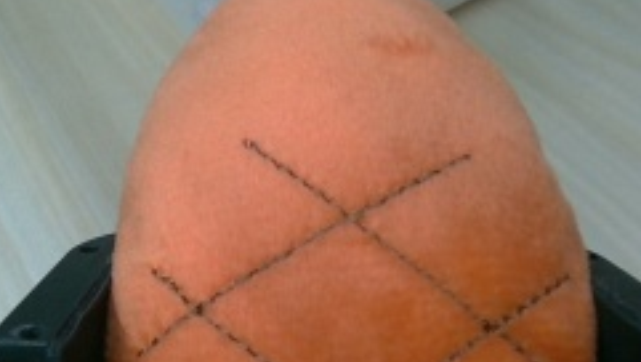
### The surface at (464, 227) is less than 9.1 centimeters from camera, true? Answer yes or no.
Yes.

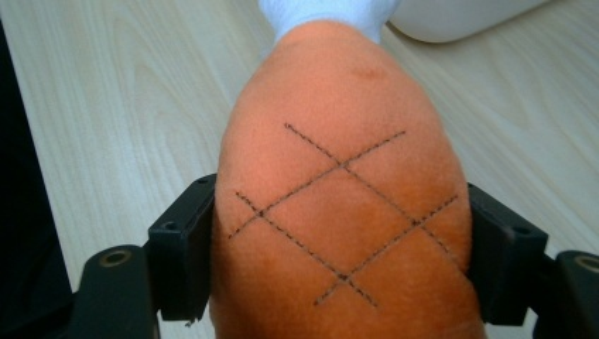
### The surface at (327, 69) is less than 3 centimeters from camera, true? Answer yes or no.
No.

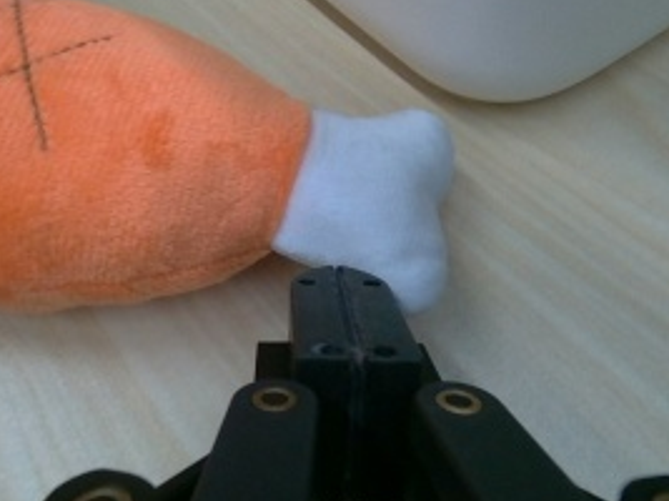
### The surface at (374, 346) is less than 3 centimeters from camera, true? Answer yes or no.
No.

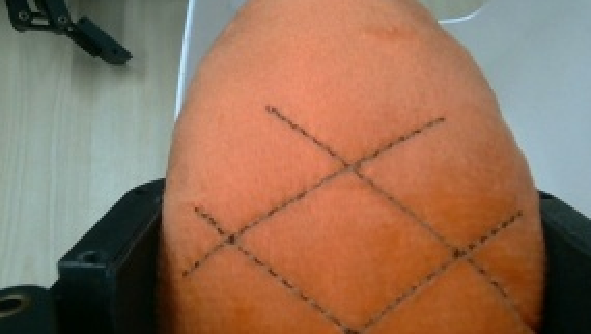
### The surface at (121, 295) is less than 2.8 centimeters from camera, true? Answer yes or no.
No.

